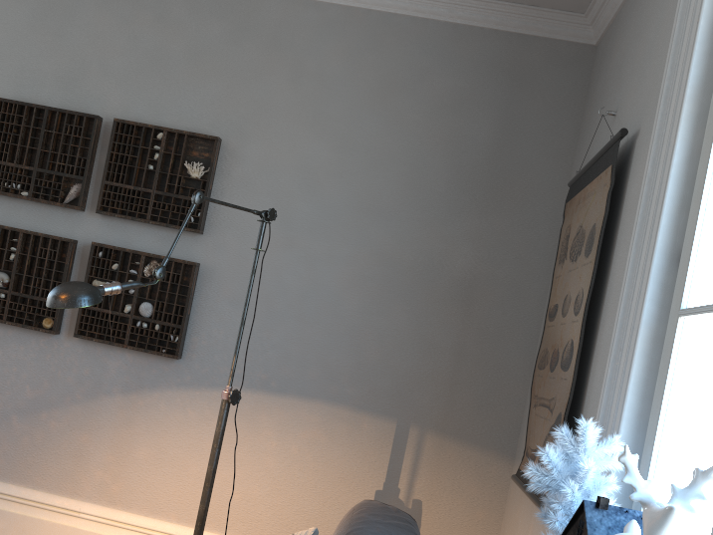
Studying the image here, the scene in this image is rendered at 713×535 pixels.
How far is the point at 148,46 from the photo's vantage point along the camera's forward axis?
384 centimetres

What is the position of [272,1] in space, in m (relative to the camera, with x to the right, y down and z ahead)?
(-0.36, -1.14, 3.83)

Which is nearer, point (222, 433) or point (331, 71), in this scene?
point (222, 433)

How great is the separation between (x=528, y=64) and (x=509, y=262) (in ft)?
2.71

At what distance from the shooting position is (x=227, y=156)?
12.4ft

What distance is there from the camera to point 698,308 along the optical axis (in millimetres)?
1864

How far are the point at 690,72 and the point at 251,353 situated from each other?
7.00 ft

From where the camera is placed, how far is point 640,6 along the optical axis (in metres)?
2.98

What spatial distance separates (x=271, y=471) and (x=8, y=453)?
1151 mm

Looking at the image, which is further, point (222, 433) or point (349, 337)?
point (349, 337)

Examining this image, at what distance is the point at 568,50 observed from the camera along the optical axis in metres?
3.75

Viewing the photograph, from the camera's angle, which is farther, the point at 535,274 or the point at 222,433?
the point at 535,274

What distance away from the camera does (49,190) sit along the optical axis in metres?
3.79

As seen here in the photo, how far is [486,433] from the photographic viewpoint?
3.61 m

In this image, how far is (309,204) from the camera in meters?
3.74

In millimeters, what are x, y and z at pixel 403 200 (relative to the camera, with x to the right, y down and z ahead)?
(195, -277, 3721)

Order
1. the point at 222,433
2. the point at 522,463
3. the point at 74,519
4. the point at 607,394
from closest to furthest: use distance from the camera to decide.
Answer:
the point at 607,394
the point at 222,433
the point at 522,463
the point at 74,519

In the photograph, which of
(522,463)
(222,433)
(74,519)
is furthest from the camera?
(74,519)

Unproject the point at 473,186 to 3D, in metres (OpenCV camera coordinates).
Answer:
(0.48, -0.33, 3.71)

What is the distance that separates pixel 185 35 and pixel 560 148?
1.66 meters

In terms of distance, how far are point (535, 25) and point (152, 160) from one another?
1.69 meters

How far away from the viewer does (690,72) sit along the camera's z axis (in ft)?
7.01

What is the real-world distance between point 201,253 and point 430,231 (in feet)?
3.19
